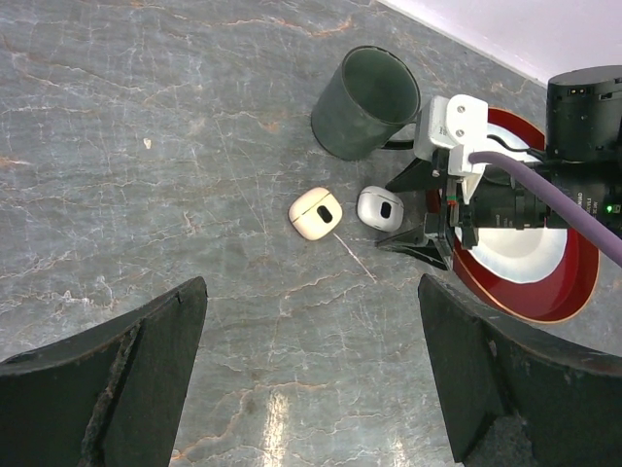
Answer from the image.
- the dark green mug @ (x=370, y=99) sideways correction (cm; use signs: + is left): -6.4
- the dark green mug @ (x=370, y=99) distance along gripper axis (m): 0.316
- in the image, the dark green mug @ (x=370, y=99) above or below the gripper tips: above
